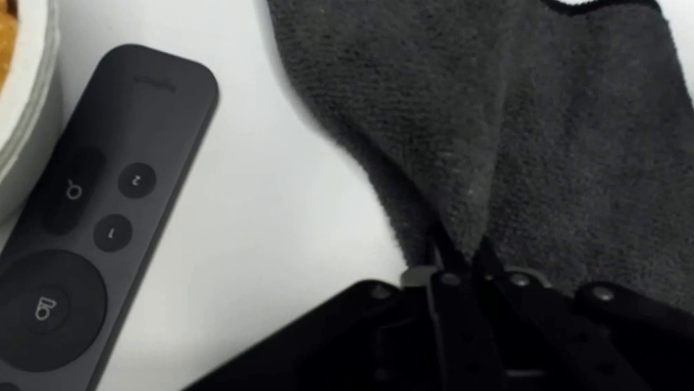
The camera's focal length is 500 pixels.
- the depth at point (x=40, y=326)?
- 16.6 centimetres
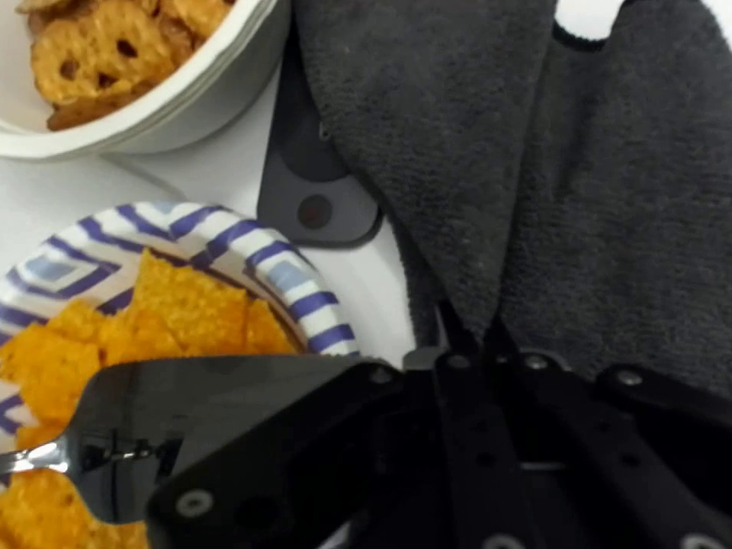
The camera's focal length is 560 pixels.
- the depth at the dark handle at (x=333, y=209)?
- 19.3 centimetres
